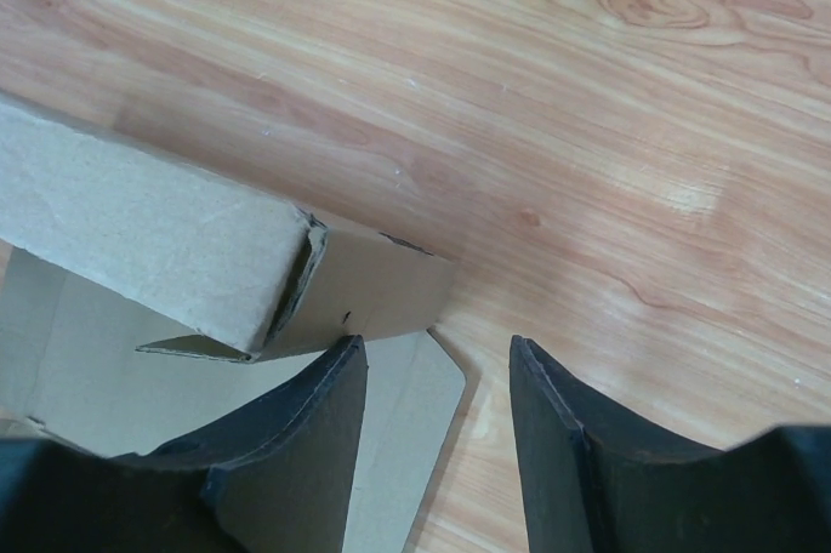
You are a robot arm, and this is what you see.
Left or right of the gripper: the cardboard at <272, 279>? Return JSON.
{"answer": "left"}
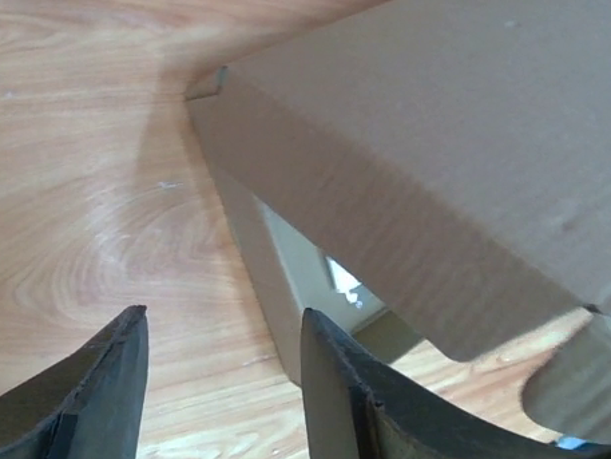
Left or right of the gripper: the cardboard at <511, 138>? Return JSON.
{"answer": "right"}
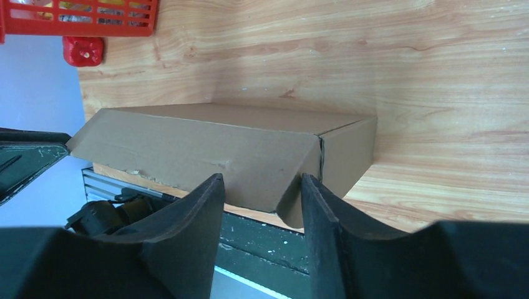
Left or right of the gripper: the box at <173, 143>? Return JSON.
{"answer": "left"}
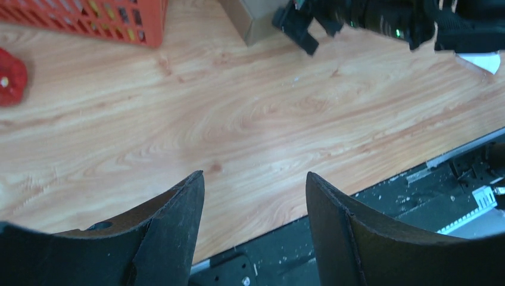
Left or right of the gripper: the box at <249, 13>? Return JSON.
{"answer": "left"}
